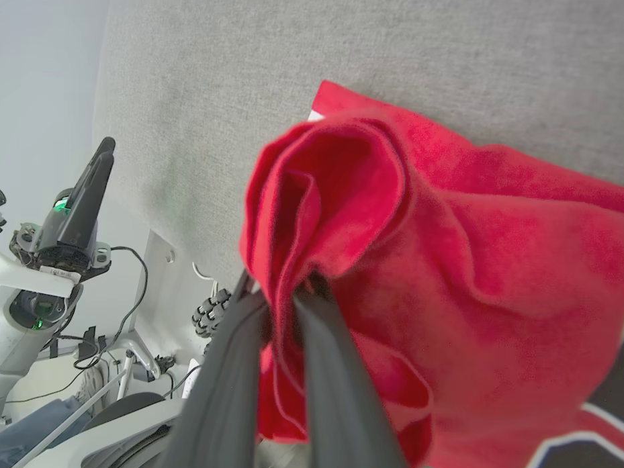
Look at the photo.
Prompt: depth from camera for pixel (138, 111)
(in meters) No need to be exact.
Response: around 0.38 m

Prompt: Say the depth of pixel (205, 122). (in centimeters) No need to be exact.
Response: around 30 cm

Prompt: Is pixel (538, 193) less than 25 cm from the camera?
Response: yes

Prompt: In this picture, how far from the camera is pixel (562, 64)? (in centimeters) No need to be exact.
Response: around 15 cm

